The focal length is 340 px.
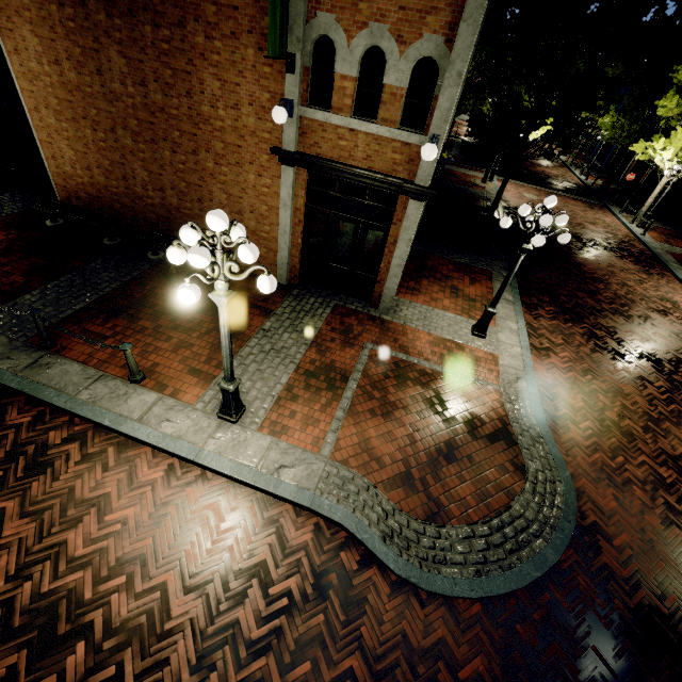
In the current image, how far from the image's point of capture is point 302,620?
4262 millimetres

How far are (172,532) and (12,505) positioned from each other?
7.22 feet

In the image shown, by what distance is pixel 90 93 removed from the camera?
8.16 m

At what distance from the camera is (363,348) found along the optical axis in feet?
26.6

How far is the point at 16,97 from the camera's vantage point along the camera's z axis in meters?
11.9

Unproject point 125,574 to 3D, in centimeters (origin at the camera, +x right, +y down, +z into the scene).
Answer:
(-273, 296, 432)

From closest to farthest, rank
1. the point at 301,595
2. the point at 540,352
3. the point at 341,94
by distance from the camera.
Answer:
the point at 301,595, the point at 341,94, the point at 540,352

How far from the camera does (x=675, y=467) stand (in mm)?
7102

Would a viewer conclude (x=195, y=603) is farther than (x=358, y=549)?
No

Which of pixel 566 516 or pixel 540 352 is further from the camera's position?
pixel 540 352

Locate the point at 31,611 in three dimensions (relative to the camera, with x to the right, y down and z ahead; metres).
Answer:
(-3.57, 3.12, 3.94)

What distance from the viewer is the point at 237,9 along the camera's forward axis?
6.35 meters

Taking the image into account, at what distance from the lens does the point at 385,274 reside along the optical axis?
28.7ft

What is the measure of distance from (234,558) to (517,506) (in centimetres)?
461

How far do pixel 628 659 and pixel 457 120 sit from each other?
57.8 metres

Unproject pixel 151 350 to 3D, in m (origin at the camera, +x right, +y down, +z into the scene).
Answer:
(-3.91, 0.19, 7.05)

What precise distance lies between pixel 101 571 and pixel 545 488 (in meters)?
6.98

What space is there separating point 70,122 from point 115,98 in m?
1.77

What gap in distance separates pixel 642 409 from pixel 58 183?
55.8 feet

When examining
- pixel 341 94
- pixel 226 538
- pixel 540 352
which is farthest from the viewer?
pixel 540 352

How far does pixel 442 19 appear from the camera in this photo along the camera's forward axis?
568cm

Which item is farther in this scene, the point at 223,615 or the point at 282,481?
the point at 282,481

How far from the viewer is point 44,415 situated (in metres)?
5.74
